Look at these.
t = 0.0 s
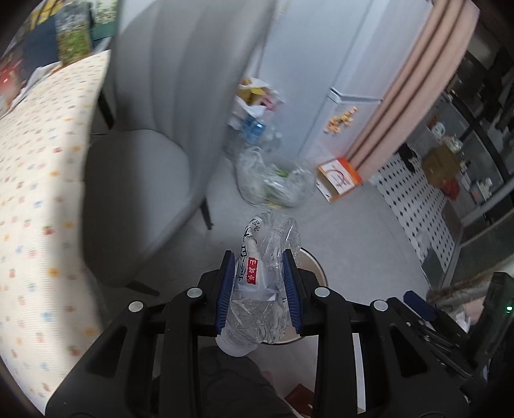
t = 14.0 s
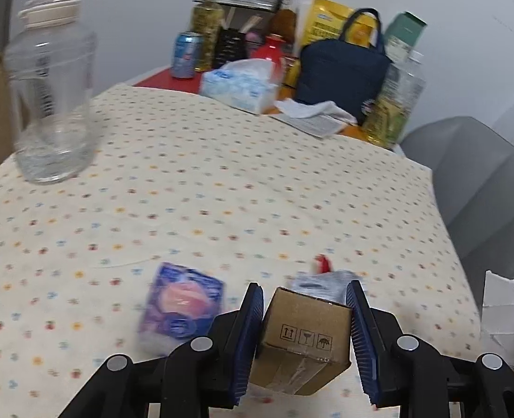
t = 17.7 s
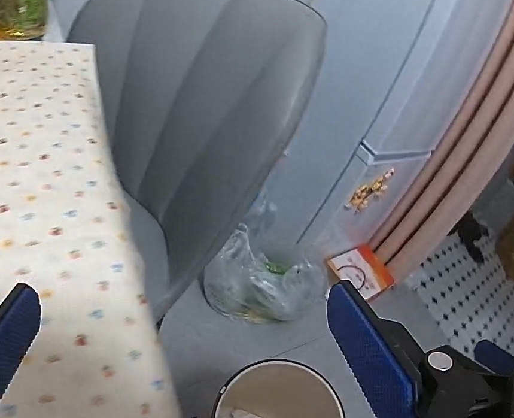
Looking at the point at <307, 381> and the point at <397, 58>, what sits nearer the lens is the point at <307, 381>.
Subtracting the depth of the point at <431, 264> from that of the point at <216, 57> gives -1.227 meters.
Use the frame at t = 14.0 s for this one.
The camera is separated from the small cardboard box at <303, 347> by 0.087 meters.
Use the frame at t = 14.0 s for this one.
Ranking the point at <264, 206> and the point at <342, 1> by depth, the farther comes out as the point at <342, 1>.
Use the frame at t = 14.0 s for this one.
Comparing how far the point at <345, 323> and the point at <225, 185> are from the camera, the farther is the point at <225, 185>.
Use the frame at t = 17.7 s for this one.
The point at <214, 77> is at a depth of 0.572 meters.
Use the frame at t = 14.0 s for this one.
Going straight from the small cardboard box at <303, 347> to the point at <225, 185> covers 0.281 meters.
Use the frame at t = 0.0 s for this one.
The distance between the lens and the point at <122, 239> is 0.365 meters.
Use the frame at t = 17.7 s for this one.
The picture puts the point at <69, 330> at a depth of 0.193 meters.
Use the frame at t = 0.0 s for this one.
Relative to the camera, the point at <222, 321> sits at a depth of 0.070 meters.
